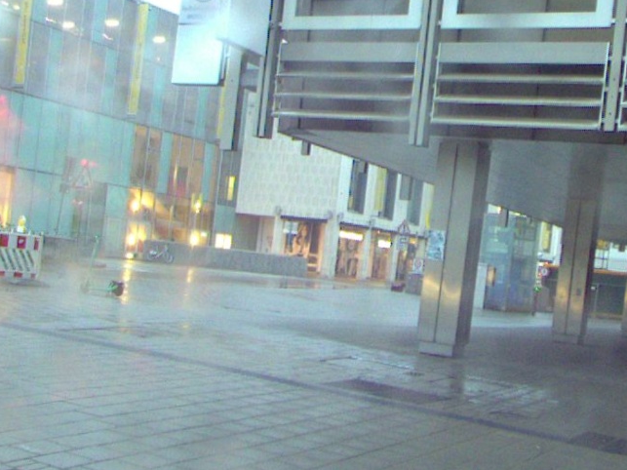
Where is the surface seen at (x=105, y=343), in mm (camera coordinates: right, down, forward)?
(-2500, 1265, 11637)

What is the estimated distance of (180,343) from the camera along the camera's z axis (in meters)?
12.5

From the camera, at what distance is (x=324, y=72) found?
13886 mm

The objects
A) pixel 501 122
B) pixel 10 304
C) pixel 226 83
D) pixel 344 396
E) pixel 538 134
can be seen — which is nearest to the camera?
pixel 344 396

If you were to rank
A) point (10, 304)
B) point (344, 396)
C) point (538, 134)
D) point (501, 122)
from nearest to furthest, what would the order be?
point (344, 396), point (501, 122), point (538, 134), point (10, 304)

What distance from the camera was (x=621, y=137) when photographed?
12637mm

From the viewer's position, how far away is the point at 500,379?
40.4ft

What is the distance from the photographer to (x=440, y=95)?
12908mm

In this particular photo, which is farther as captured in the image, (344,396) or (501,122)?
(501,122)

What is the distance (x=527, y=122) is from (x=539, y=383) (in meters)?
3.29

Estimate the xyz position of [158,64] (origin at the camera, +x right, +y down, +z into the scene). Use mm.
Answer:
(-11348, -12015, 71595)

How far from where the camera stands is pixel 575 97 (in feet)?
42.6

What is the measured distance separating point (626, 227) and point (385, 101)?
18.4m

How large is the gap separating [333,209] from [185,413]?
6760 cm

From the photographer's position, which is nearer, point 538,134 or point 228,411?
point 228,411

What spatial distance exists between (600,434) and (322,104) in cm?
737

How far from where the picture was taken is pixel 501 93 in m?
13.5

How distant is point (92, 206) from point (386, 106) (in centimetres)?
875

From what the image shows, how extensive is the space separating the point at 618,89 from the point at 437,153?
184 inches

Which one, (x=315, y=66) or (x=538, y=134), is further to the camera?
(x=315, y=66)

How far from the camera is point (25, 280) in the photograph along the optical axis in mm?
20461

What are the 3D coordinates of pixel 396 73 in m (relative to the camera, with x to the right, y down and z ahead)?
(1.24, -2.29, 14.33)

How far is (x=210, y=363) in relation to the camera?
35.6 ft
